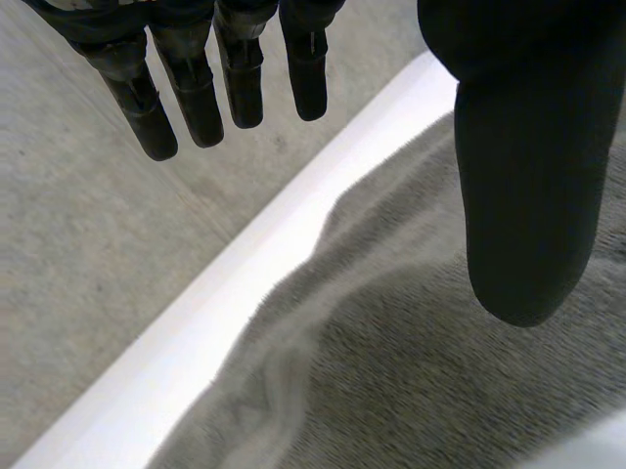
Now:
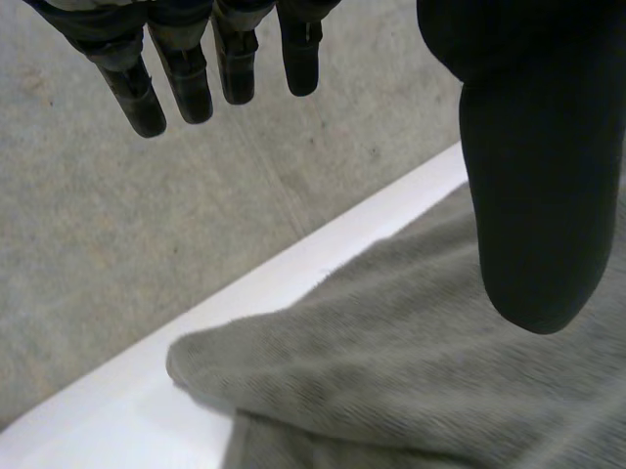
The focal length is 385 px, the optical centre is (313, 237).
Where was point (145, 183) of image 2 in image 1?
[46, 228]
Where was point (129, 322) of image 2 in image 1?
[69, 375]
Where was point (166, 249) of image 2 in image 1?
[89, 290]
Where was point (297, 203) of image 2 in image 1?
[215, 209]
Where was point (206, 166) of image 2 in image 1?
[109, 195]
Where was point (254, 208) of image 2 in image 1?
[172, 225]
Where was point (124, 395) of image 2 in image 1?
[73, 450]
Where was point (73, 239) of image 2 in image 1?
out of view
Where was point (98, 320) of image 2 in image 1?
[33, 383]
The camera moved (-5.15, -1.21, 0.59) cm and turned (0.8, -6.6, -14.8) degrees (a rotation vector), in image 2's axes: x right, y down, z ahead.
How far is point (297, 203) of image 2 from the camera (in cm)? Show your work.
Match in image 1: (215, 209)
Lens distortion: small
Corrected for the turn = (215, 209) rotated by (-0.8, 6.6, 14.8) degrees = (270, 197)
Shift in x = 270 - 297 = -27 px
Pixels from centre = 270 - 313 = -43 px
Depth = (focal length × move right - pixels from centre × move ahead) / shift = (385 × (-5.15) - (-43) × 0.59) / (-27) = (-1982.75 - (-25.37)) / (-27) = -1957.38 / (-27) = 72.5 cm
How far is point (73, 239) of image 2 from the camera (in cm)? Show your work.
Match in image 1: out of view, so can't triangulate
Estimated depth ≈ 58.3 cm
